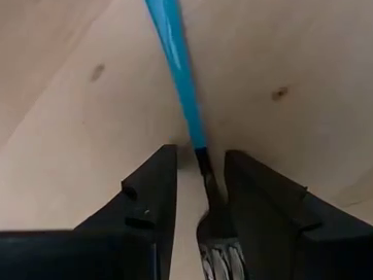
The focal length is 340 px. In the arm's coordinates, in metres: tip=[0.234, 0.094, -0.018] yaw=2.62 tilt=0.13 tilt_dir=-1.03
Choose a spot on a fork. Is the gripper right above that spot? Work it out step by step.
Fork: pixel (203, 169)
Spot straight below the gripper: (207, 168)
Gap right in the image ≈ -0.001 m
Gap up in the image ≈ 0.003 m
Image right, in the arm's axes = (cos(yaw), sin(yaw)) = (cos(2.62), sin(2.62)) = (-0.867, 0.498)
Image up, in the arm's axes = (-sin(yaw), cos(yaw)) = (-0.498, -0.867)
Move = gap right × image right + gap up × image up = -0.001 × (-0.867, 0.498) + 0.003 × (-0.498, -0.867) = (-0.001, -0.003) m
Goal = tip + move = (0.234, 0.094) + (-0.001, -0.003) = (0.233, 0.091) m
Length of the move = √((-0.001)² + (-0.003)²) = 0.003 m
Lined up (within 0.02 m)? 0.003 < 0.02, so yes
